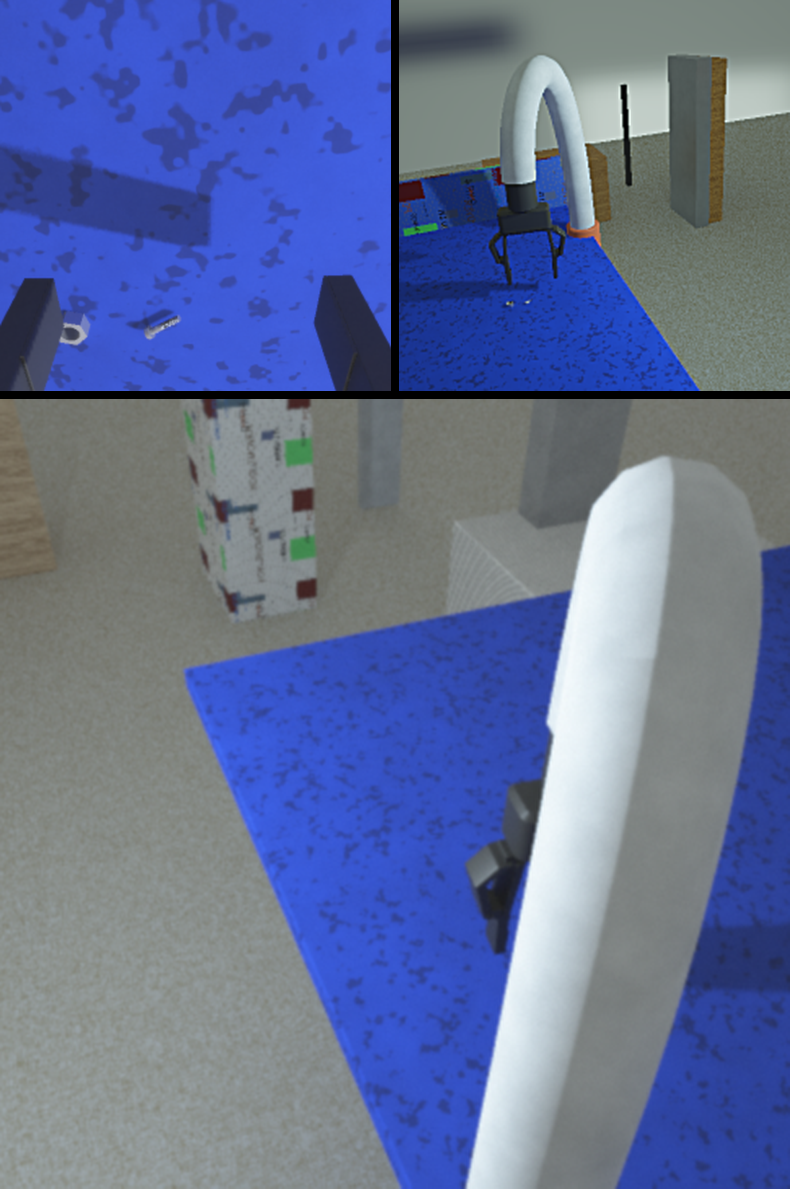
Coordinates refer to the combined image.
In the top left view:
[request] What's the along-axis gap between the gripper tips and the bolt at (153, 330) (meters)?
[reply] 0.025 meters.
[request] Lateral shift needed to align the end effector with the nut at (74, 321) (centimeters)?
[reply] 4.9 centimeters left, roughly.
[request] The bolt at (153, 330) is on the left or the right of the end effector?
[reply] I'd say left.
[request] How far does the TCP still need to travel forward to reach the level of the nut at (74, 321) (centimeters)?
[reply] Close to 2.4 centimeters.
